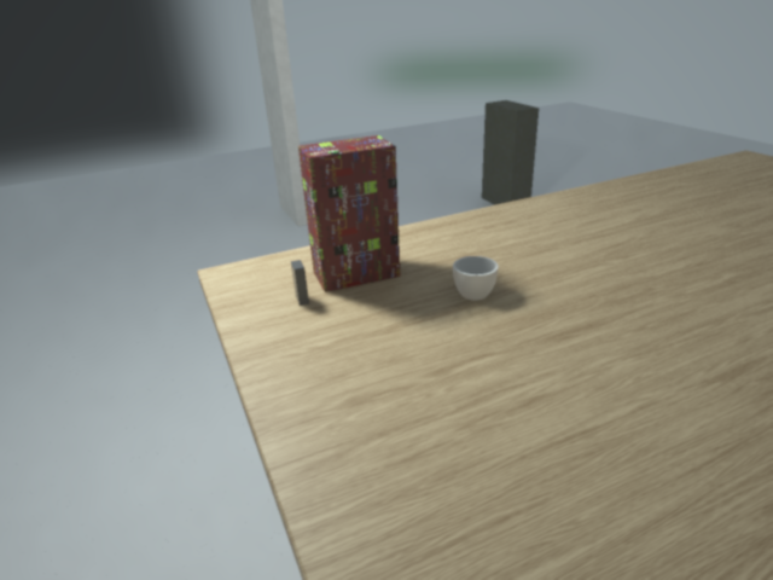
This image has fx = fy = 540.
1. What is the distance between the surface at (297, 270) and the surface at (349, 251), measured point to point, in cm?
About 9.0 cm.
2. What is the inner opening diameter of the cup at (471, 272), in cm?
About 5.9 cm.
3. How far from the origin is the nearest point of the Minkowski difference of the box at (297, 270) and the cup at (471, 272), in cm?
About 21.8 cm.
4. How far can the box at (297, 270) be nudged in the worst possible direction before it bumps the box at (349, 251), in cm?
About 3.0 cm.
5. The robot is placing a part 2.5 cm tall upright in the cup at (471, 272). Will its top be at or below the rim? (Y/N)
Y.
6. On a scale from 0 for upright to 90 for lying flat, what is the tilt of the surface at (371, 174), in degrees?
About 0 deg.
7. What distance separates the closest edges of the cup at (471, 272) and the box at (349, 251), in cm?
About 9.6 cm.
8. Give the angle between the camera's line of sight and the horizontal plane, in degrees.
About 29 deg.
